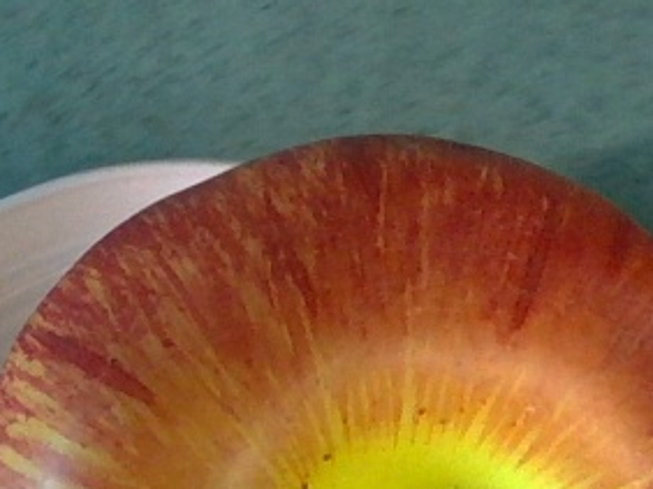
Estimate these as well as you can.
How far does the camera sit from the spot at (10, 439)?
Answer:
0.067 m
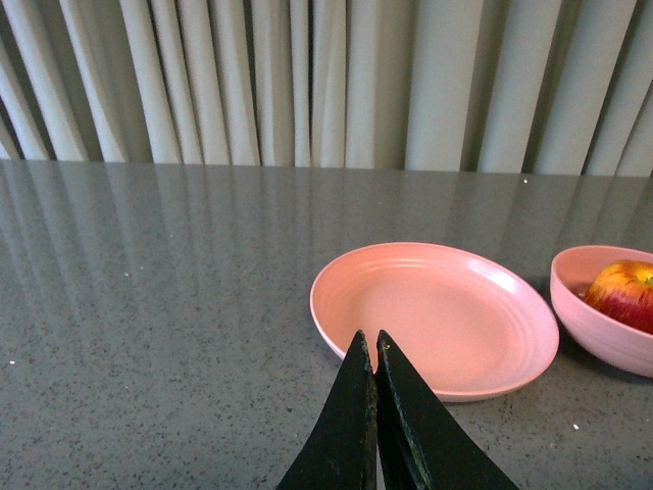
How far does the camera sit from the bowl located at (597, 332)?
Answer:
0.280 m
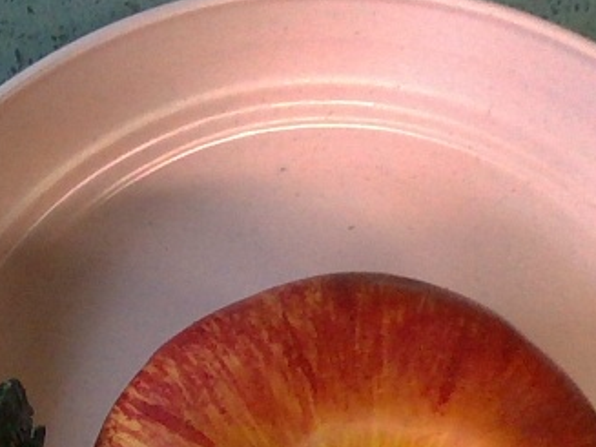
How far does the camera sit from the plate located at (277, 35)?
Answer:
0.153 m
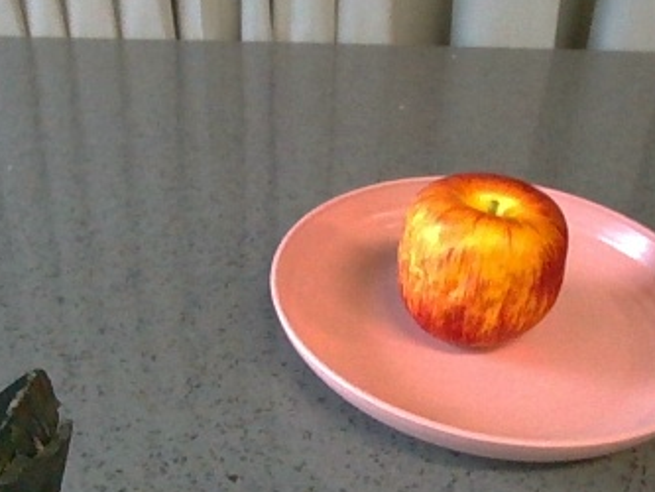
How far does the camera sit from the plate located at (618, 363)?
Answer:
0.337 m
